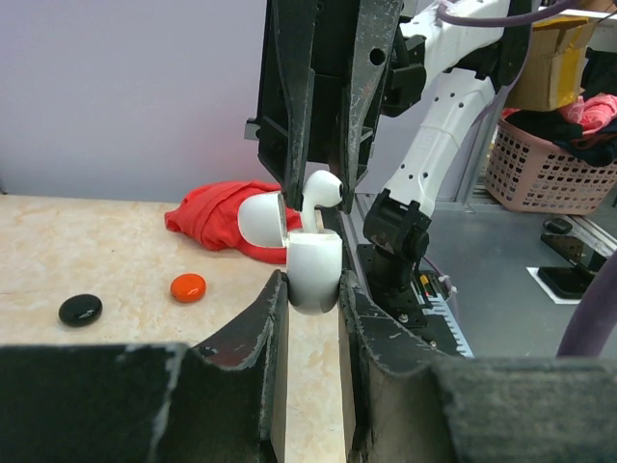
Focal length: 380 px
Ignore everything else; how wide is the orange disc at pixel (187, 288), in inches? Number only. 1.9
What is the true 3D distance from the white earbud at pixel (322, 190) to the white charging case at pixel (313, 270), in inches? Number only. 1.4
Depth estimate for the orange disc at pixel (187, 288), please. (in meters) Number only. 0.526
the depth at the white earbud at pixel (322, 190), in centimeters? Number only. 15.0
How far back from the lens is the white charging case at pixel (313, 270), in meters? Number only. 0.129
